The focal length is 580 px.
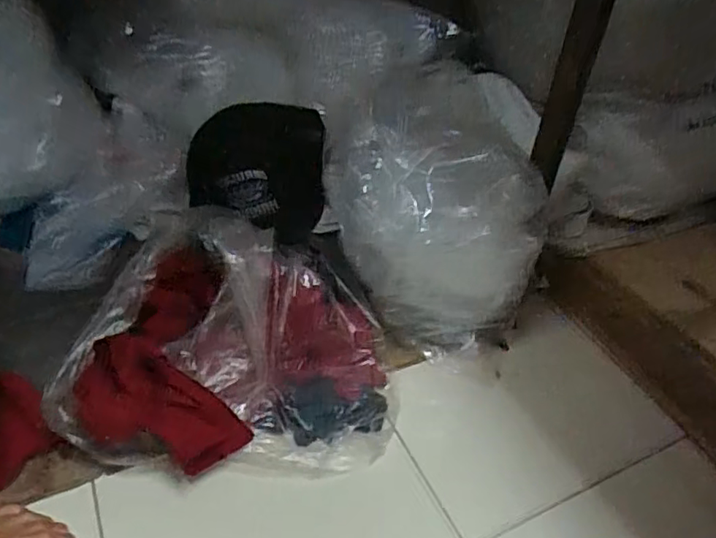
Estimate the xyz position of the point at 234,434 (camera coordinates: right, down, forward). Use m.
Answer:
(-0.122, 0.164, 0.575)

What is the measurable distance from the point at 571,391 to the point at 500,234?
22.8 centimetres

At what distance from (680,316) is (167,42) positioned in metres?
0.808

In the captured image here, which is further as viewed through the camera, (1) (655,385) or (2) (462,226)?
(1) (655,385)

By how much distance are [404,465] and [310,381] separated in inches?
5.34

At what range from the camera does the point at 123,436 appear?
0.565 meters

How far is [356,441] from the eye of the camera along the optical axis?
605mm

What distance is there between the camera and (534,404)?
0.701m

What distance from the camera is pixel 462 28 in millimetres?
879

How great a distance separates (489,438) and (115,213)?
1.892 ft

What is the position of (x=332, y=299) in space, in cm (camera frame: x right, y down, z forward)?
(-3.0, 3.5, 66.8)

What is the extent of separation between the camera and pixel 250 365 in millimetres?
609

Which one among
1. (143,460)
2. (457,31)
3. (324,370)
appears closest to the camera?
(143,460)

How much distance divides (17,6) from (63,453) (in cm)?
53.1

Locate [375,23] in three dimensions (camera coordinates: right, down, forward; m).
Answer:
(0.025, -0.347, 0.816)

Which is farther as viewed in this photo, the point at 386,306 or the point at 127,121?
the point at 127,121

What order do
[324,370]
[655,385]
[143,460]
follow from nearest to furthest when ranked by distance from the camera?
[143,460] → [324,370] → [655,385]

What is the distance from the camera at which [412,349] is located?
72.9 centimetres

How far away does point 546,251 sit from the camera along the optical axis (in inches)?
35.95

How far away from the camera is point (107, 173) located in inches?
32.08

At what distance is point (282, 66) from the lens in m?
1.046

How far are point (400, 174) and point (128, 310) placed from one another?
0.340m

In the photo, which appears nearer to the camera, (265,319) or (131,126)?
(265,319)
